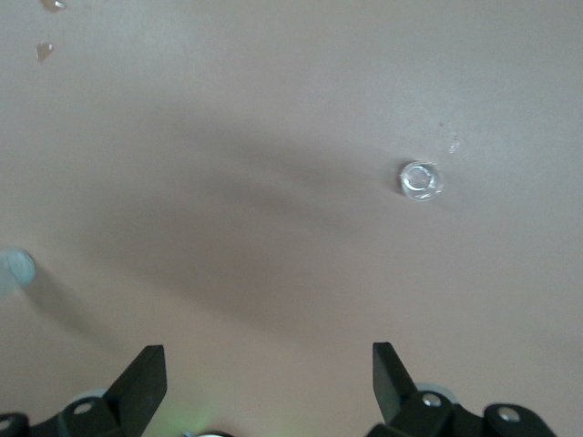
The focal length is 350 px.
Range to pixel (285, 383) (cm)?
around 60.6 cm
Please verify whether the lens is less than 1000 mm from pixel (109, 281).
yes
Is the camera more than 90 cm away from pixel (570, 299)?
no
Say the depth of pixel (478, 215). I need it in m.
around 0.479 m
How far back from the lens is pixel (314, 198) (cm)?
around 52.3 cm
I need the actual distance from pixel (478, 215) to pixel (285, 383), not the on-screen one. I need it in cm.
around 41.4 cm
